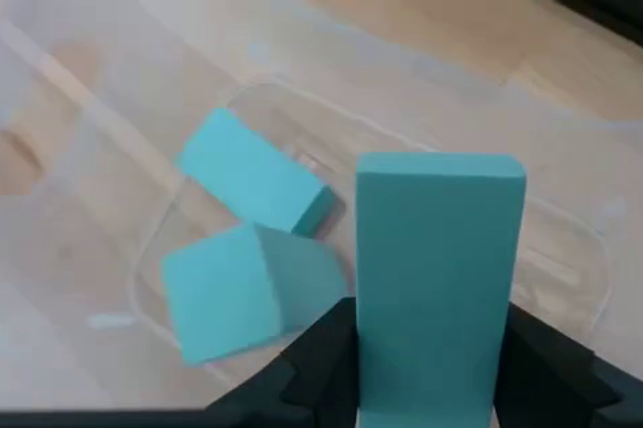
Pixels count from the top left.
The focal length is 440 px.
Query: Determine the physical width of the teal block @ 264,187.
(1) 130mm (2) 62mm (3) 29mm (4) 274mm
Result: (3) 29mm
